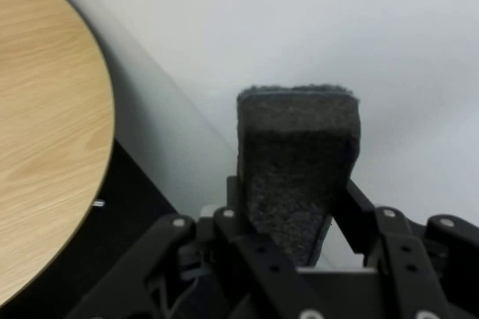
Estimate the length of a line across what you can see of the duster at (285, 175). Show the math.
True size ≈ 4.8 cm
Edges: (237, 176), (350, 175)
Apparent size = √((350 − 237)² + (176 − 175)²) = 113 px
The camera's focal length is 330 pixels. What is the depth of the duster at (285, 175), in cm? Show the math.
Depth = focal length × true size / apparent size = 330 × 4.8 / 113 = 14.0 cm
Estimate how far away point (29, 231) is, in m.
0.51
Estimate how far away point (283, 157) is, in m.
0.13
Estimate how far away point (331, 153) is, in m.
0.13
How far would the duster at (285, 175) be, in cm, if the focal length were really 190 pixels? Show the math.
Depth = focal length × true size / apparent size = 190 × 4.8 / 113 = 8.1 cm
